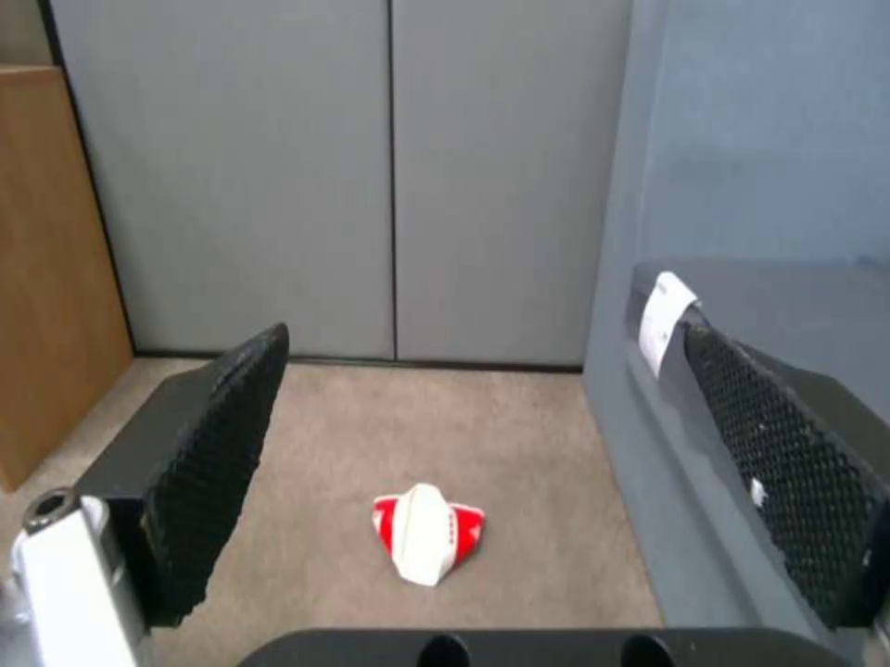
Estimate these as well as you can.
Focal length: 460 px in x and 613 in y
wondering how long the red-and-white packet near <427, 534> is
Roughly is fine. -> 15 cm
